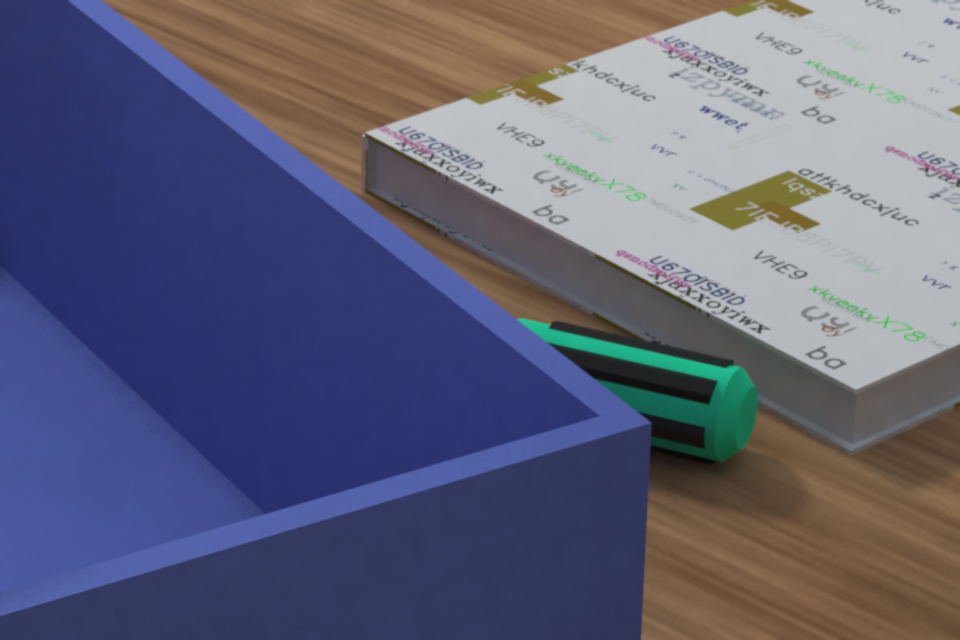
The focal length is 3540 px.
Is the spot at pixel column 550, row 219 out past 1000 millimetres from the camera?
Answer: no
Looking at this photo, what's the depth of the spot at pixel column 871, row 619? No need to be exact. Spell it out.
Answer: six hundred fourteen millimetres
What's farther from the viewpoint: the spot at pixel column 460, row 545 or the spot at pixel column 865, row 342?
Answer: the spot at pixel column 865, row 342
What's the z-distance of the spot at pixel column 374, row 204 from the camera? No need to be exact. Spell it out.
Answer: seven hundred fifty-four millimetres
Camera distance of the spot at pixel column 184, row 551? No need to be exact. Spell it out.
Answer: four hundred eighty-eight millimetres
